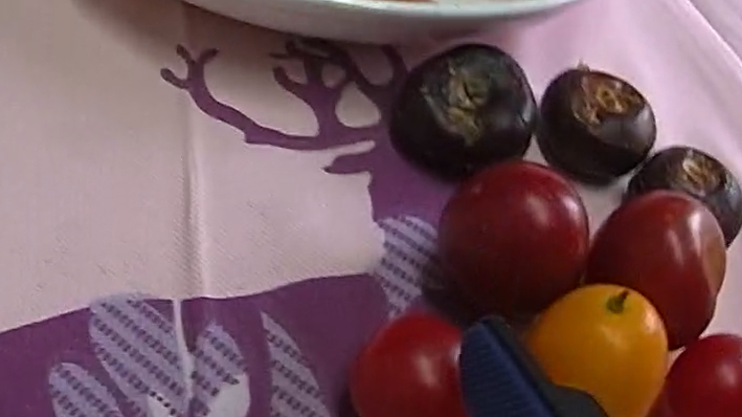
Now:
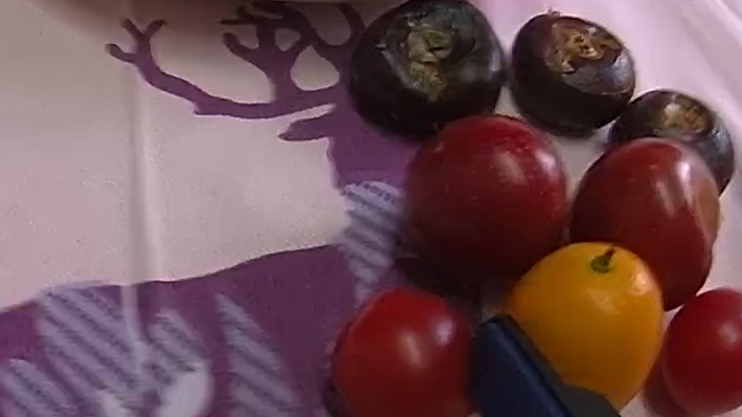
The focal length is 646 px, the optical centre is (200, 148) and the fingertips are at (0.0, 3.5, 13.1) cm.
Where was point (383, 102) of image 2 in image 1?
[421, 142]
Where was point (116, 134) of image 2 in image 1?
[171, 156]
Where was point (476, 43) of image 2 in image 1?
[511, 92]
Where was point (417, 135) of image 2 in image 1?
[451, 176]
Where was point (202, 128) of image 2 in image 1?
[251, 156]
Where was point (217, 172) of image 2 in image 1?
[264, 199]
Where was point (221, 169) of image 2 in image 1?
[268, 196]
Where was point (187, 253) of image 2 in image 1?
[235, 272]
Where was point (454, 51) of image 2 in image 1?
[490, 99]
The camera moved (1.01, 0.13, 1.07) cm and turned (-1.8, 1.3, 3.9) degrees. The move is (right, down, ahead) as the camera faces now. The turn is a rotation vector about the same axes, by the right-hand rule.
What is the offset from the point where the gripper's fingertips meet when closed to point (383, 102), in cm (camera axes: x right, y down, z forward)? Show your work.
Same point in image 1: (421, 142)
Lens distortion: too large to triangulate
Estimated depth ≈ 16.8 cm
Right of the camera = (x - centre x) * depth / focal length = (383 - 200) * 16.8 / 646 = 4.8 cm
Down from the camera = (y - centre y) * depth / focal length = (102 - 148) * 16.8 / 646 = -1.2 cm
Offset = (right, down, depth) - fingertips = (4.8, -1.2, 16.8) - (0.0, 3.5, 13.1) = (4.8, -4.7, 3.7) cm
Between the fingers? no
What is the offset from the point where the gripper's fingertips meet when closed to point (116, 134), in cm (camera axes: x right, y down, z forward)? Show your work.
Same point in image 1: (171, 156)
Lens distortion: small
With the camera's turn undone = (171, 156) rotated by (1.8, -1.3, -3.9) degrees = (156, 138)
Disparity in x = 156 - 116 = 40 px
Pixels from centre = 156 - 200 = -44 px
Depth = (focal length * move right - pixels from centre * move ahead) / disparity = (646 * 1.01 - (-44) * 1.07) / 40 = (652.46 - (-47.08)) / 40 = 699.54 / 40 = 17.5 cm
Right of the camera = (x - centre x) * depth / focal length = (116 - 200) * 17.5 / 646 = -2.3 cm
Down from the camera = (y - centre y) * depth / focal length = (134 - 148) * 17.5 / 646 = -0.4 cm
Offset = (right, down, depth) - fingertips = (-2.3, -0.4, 17.5) - (0.0, 3.5, 13.1) = (-2.3, -3.9, 4.4) cm
Between the fingers? no
